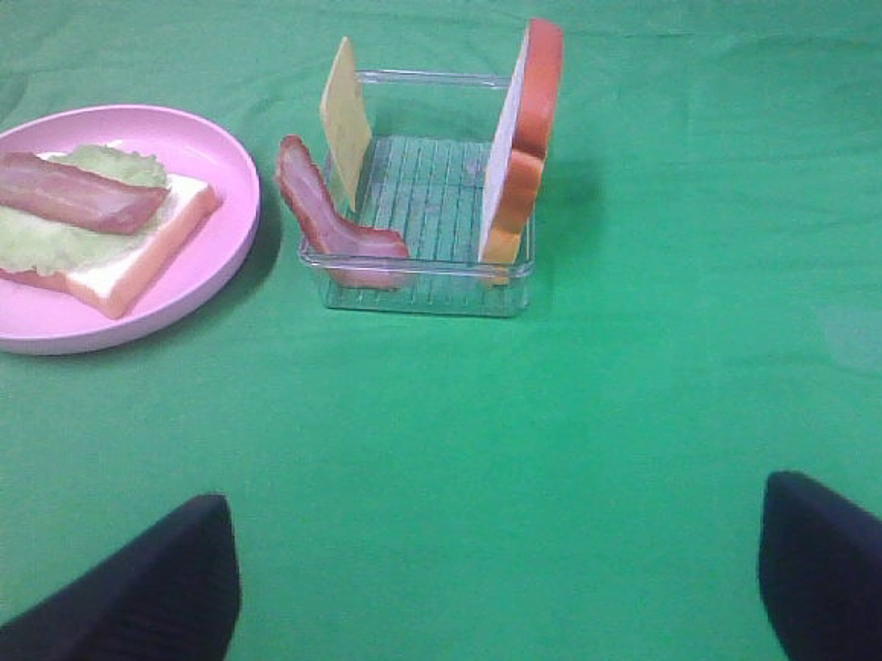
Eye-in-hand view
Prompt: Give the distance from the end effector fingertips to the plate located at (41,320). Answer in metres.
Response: roughly 0.41 m

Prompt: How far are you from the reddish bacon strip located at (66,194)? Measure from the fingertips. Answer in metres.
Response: About 0.44 m.

